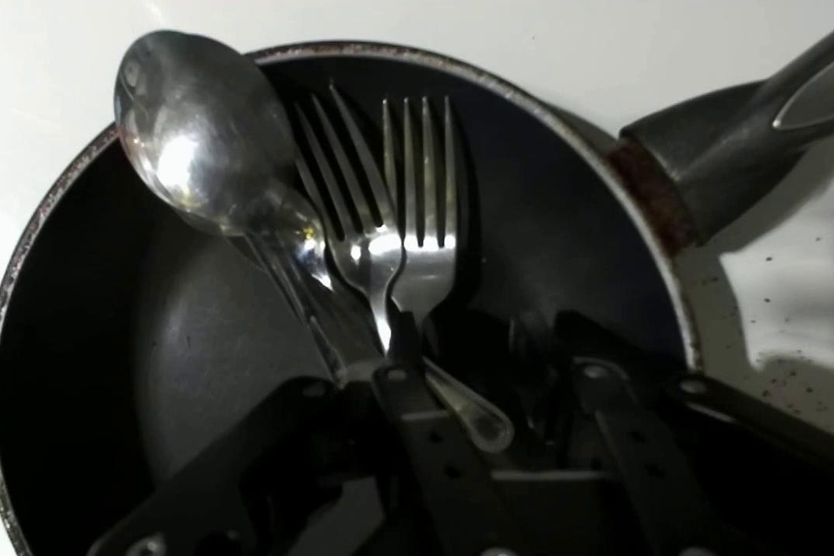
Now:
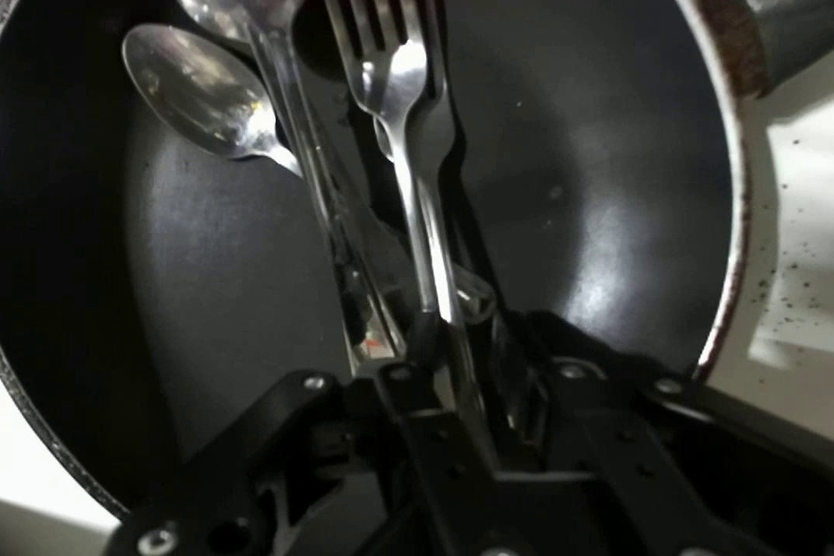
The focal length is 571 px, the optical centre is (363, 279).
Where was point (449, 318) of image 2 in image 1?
hidden
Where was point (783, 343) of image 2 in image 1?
hidden
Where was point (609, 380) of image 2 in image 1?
on the gripper
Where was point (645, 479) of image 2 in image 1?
on the gripper
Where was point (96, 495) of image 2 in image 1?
out of view
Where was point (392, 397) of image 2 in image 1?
on the gripper
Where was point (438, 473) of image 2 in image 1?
on the gripper
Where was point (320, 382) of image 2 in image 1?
on the gripper
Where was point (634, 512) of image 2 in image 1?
on the gripper
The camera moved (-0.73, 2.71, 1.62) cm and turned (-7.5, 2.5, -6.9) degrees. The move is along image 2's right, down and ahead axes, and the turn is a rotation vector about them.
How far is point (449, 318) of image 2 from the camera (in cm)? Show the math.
Same point in image 1: hidden, so can't triangulate
Depth ~ 16.9 cm
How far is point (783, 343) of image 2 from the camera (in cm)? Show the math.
Same point in image 1: hidden, so can't triangulate
Depth ~ 19.1 cm
